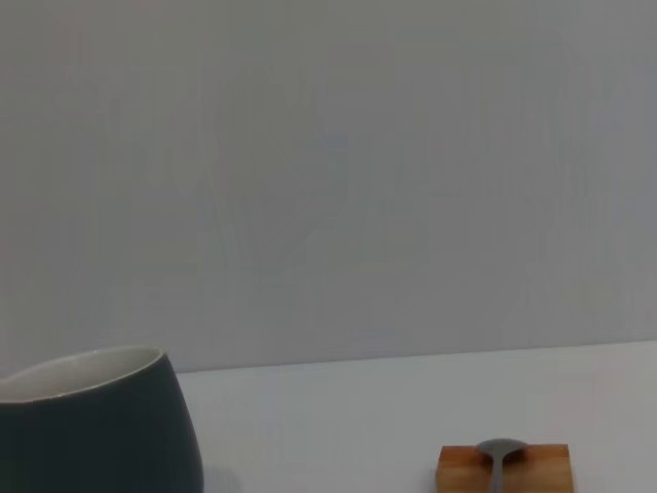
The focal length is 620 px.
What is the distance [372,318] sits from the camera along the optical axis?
53.7 centimetres

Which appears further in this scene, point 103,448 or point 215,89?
point 215,89

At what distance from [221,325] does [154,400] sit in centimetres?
26.7

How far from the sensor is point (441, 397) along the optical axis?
44.3cm

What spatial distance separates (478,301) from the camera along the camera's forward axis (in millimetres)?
521

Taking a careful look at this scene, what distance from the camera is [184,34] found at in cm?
50.3

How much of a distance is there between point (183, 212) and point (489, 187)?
0.851 ft

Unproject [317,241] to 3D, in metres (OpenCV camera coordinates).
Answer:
(-0.015, -0.005, 0.529)

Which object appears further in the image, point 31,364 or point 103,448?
point 31,364

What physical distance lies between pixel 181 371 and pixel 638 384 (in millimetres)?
382

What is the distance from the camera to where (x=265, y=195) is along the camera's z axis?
52.6cm

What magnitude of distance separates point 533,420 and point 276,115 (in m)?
0.300

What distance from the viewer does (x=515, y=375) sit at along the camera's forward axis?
46.8 centimetres

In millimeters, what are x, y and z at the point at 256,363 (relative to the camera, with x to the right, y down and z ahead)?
(-72, 104, 562)

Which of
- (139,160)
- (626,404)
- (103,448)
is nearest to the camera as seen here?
(103,448)

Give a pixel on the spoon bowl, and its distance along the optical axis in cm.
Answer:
[500, 449], 31.4 cm

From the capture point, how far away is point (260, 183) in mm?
524

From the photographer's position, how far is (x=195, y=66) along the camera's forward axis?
0.508 meters
